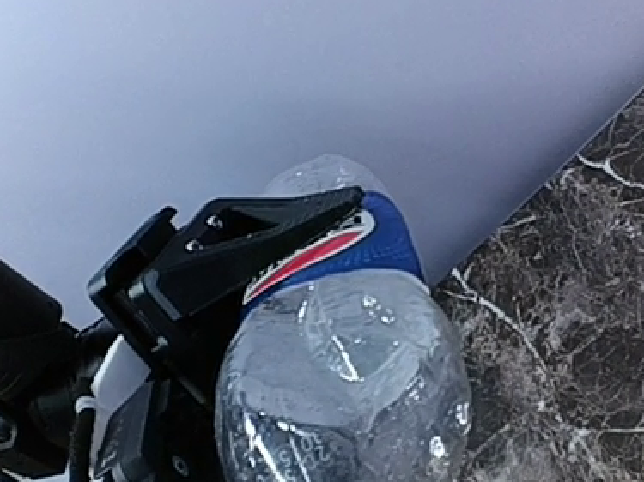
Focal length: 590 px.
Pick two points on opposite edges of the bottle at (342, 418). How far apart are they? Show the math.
True span: about 6.0 cm
Opposite edges: (217, 418), (469, 418)
Span in the image = 469 - 217 = 252 px
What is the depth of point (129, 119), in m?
0.459
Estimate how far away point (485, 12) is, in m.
0.475
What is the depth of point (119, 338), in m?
0.217
